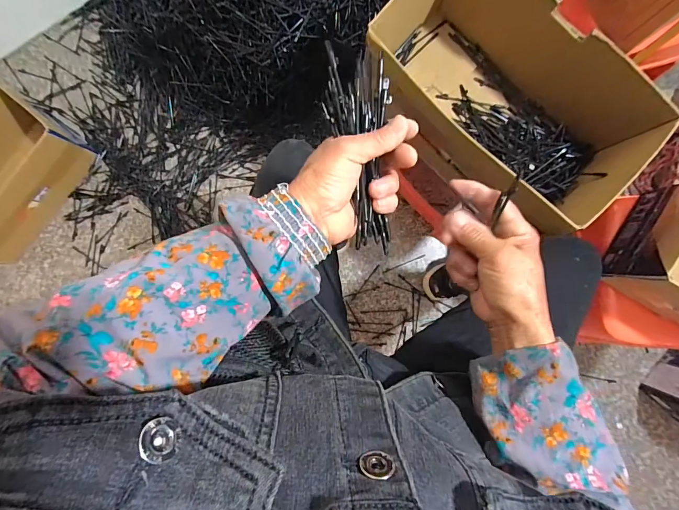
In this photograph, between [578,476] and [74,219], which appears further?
[74,219]

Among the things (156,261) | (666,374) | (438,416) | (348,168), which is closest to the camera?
(156,261)

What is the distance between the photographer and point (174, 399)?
0.507 feet

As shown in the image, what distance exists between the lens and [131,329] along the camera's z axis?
0.220m

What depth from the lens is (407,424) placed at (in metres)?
0.211

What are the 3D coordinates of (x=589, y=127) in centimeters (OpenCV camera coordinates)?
(37.4, -19.0, 53.6)

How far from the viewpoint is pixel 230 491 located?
139 millimetres

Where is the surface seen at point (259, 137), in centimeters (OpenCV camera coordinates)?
(-19.8, -29.1, 88.7)

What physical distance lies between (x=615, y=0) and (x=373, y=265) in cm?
64.4

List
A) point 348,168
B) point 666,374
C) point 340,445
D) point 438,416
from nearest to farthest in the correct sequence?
point 340,445
point 348,168
point 438,416
point 666,374

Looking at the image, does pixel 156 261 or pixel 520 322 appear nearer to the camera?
pixel 156 261

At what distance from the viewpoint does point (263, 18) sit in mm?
740

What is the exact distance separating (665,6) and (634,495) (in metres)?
1.070

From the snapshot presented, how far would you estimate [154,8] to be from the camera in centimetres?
80.3

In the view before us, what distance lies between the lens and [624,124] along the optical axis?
1.610 feet

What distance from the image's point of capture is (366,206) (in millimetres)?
298

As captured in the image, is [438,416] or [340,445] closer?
[340,445]

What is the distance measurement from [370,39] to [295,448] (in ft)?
1.493

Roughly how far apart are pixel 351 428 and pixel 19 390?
0.173m

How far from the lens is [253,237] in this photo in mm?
245

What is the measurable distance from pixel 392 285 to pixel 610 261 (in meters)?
0.458

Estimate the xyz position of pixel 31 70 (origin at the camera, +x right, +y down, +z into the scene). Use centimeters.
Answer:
(-80.7, -48.2, 93.8)

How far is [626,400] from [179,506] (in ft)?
3.648
